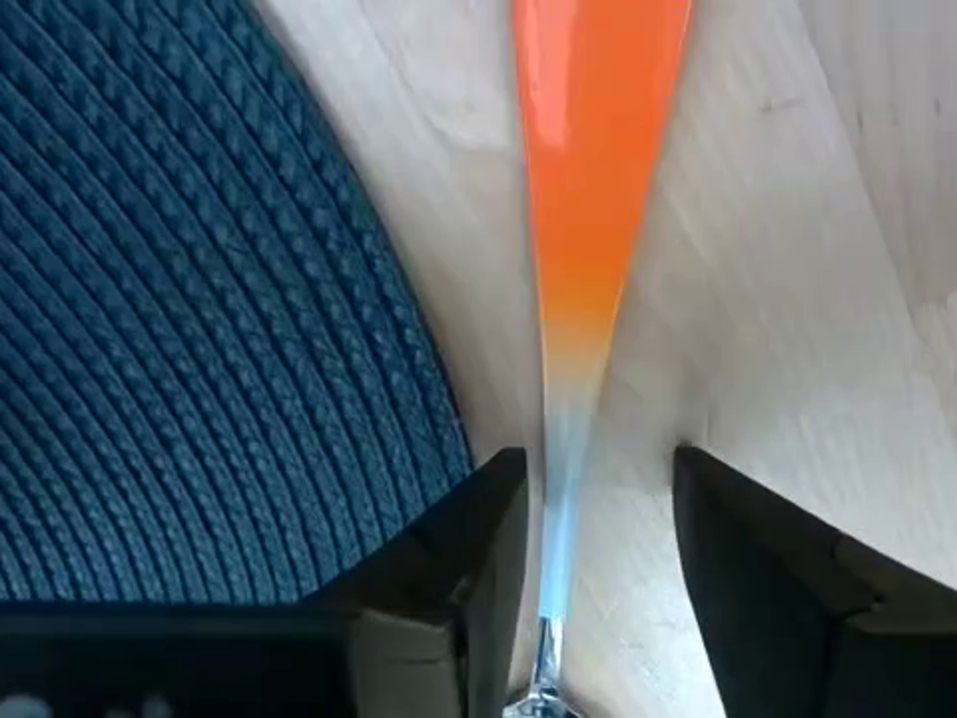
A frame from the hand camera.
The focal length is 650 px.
To place the orange-handled utensil at pixel (599, 46) at the dark round placemat at pixel (172, 431), which direction across the image would it travel, left or right?
Answer:
left
Compared with the dark round placemat at pixel (172, 431), is the orange-handled utensil at pixel (599, 46) down or up in the picture?
Answer:
up
